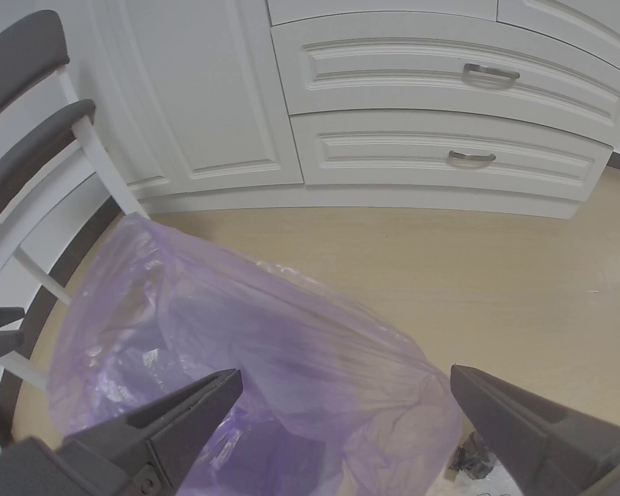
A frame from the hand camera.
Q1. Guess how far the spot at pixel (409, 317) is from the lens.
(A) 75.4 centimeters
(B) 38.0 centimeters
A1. B

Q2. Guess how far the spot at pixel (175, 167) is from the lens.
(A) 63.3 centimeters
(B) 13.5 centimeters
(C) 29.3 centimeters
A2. A

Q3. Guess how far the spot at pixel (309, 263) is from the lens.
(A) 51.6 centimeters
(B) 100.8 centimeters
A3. A

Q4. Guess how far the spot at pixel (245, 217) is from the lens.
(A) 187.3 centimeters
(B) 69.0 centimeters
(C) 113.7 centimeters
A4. B

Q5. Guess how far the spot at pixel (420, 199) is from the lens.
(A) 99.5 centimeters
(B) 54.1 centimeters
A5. B

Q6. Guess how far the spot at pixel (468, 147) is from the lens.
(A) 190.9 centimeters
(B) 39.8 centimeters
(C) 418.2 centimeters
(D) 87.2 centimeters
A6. B

